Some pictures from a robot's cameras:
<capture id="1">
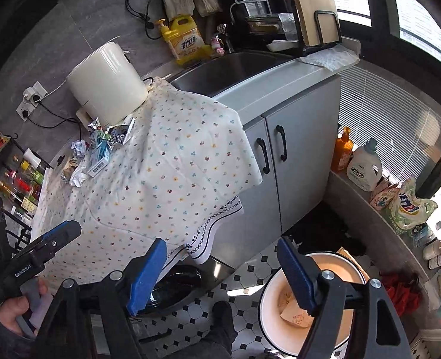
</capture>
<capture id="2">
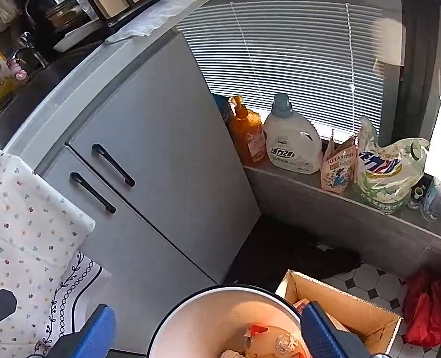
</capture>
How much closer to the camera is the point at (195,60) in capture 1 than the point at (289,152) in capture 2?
5.9 inches.
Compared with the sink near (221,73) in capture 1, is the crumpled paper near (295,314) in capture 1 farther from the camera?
No.
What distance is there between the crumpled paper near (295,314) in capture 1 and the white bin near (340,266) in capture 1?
Approx. 9.1 inches.
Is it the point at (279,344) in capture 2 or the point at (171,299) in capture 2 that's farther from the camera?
The point at (171,299) in capture 2.
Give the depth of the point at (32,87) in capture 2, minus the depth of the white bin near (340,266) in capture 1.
12.1 inches.
